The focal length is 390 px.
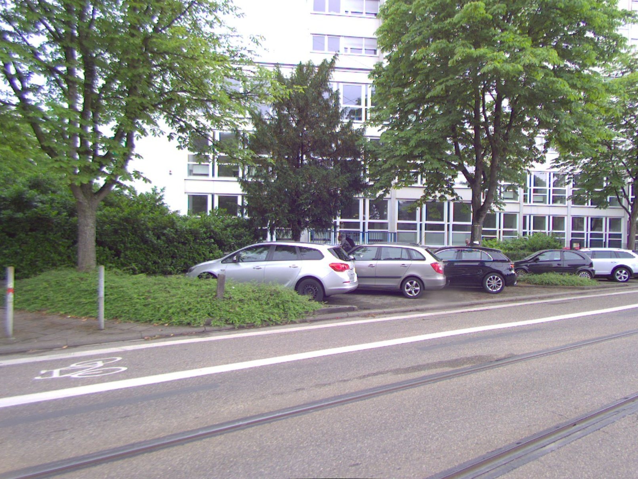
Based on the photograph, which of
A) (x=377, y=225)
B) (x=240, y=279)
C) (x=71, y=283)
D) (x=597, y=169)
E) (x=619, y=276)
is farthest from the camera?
(x=377, y=225)

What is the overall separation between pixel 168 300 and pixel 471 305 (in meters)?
6.94

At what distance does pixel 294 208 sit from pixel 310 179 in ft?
5.52

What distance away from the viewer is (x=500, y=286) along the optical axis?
12960 mm

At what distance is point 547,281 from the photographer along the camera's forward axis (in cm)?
1404

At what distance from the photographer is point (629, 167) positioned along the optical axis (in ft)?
66.5

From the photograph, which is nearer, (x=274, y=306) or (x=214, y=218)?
(x=274, y=306)

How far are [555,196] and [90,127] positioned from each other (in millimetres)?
36766

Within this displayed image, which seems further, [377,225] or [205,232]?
[377,225]

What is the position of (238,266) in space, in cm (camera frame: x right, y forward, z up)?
(-200, 987, -65)

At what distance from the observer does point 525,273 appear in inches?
591

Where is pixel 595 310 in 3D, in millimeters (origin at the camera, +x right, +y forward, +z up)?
(6361, 8692, -1573)

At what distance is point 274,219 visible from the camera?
49.6 feet

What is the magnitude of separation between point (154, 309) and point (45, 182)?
950 centimetres

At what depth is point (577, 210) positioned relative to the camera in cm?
3427

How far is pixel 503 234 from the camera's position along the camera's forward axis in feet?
107

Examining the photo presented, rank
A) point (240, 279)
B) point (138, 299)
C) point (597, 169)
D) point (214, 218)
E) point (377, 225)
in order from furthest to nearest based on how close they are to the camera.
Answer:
point (377, 225) → point (597, 169) → point (214, 218) → point (240, 279) → point (138, 299)

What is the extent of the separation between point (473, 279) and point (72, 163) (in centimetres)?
1112

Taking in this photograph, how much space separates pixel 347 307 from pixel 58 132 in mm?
7429

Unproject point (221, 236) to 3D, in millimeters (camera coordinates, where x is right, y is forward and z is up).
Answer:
(-3569, 14665, 92)

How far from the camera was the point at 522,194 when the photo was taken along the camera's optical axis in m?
34.9

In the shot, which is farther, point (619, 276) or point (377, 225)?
point (377, 225)

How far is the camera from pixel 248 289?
8.25 metres
